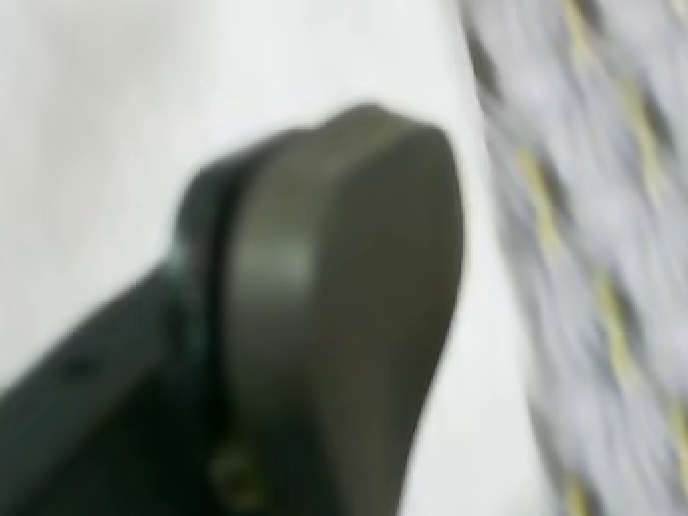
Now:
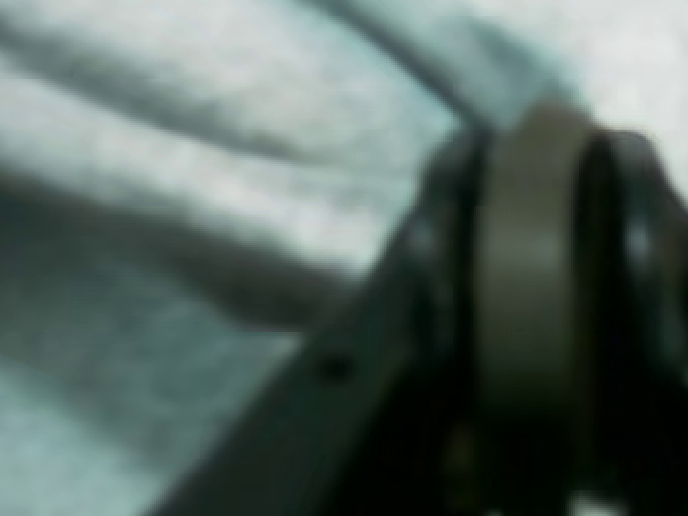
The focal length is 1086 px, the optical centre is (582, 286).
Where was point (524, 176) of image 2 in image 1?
on the gripper
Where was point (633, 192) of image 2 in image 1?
on the gripper
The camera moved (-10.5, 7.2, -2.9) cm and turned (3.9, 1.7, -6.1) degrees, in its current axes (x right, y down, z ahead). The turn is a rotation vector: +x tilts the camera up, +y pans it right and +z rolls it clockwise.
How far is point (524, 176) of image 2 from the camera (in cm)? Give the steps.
In image 1: it moves with the camera, so can't triangulate
Estimated depth ≈ 9.6 cm
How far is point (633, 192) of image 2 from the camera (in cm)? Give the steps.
In image 1: it moves with the camera, so can't triangulate
Estimated depth ≈ 10.3 cm
